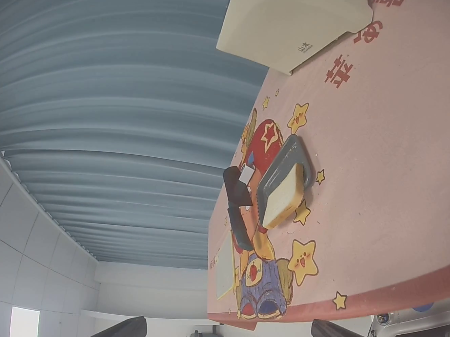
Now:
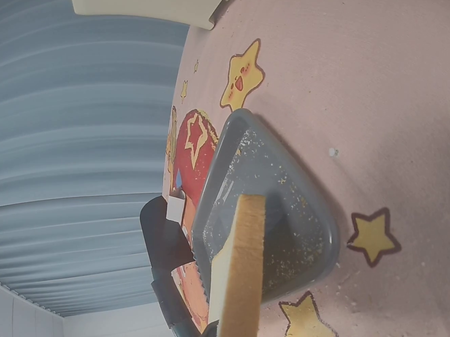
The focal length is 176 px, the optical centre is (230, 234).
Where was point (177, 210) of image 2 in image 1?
[247, 175]
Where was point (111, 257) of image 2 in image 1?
[160, 215]
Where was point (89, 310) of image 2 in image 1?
[123, 259]
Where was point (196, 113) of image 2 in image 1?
[273, 122]
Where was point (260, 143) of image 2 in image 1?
[297, 152]
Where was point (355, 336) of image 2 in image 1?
[315, 212]
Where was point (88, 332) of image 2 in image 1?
[116, 278]
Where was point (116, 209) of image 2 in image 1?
[178, 174]
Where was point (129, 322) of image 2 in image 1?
[155, 280]
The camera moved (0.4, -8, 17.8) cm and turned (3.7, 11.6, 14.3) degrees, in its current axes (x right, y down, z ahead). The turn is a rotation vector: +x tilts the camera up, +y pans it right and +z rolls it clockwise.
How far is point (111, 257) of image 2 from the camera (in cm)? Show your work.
Same point in image 1: (160, 215)
Lens distortion: too large to triangulate
Depth by eye ≈ 157.4 cm
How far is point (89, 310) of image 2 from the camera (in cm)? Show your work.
Same point in image 1: (123, 259)
Lens distortion: too large to triangulate
Depth by eye ≈ 266.1 cm
